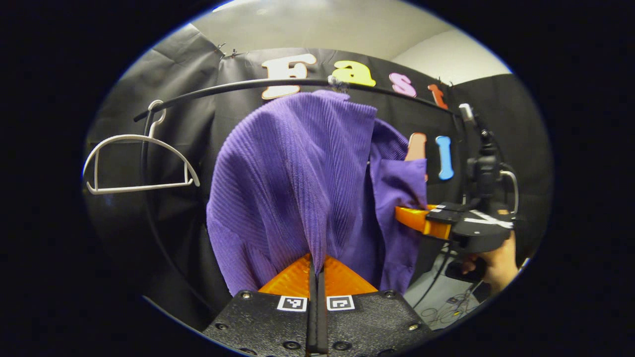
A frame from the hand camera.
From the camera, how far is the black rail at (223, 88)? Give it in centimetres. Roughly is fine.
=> 18 centimetres
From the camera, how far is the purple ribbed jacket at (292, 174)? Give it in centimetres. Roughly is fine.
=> 11 centimetres
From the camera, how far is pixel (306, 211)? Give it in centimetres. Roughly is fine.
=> 11 centimetres
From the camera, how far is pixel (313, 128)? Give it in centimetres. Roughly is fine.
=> 14 centimetres
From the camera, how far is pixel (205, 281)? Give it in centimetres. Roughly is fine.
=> 37 centimetres
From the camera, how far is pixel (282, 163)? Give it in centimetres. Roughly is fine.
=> 11 centimetres
